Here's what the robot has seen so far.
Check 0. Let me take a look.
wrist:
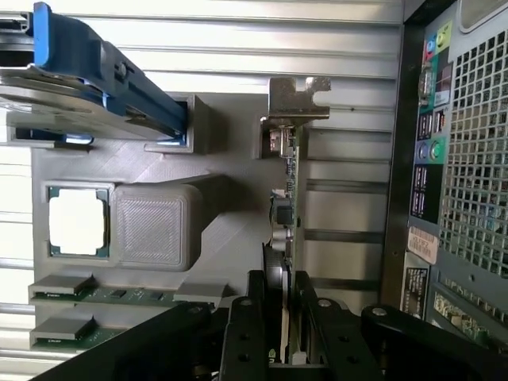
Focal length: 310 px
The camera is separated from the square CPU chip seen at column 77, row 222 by 9.2 in.
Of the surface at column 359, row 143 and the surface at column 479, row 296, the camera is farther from the surface at column 359, row 143.
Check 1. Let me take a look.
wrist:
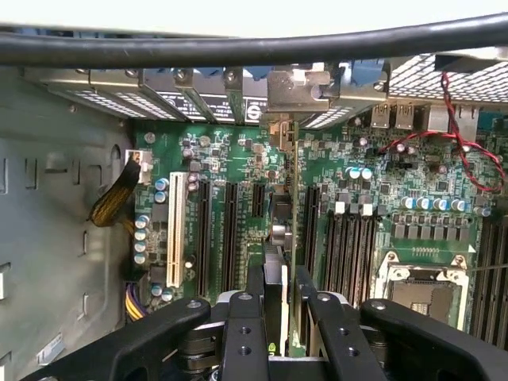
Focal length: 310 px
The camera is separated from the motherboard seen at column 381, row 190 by 9.5 in.
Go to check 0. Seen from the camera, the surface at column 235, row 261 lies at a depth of 9.7 in.
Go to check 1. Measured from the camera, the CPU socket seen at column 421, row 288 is 9.8 in away.
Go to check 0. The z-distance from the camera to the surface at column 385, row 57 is 9.3 in.
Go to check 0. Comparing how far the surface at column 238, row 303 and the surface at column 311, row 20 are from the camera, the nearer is the surface at column 238, row 303.
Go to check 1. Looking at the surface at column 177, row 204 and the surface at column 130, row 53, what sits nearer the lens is the surface at column 130, row 53.
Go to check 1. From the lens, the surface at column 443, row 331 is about 3.5 in away.
